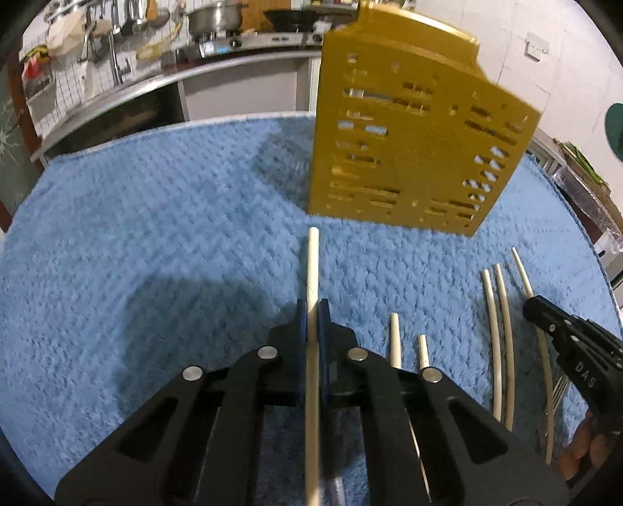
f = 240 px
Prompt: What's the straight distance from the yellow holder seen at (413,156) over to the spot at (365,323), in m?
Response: 0.106 meters

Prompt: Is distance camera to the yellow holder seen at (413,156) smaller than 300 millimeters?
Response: Yes

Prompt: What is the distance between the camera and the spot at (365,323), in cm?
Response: 13.2 centimeters

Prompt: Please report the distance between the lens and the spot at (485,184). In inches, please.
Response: 5.7 inches

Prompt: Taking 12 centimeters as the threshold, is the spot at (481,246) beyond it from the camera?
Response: Yes

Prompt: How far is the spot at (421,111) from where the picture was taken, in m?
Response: 0.108 meters

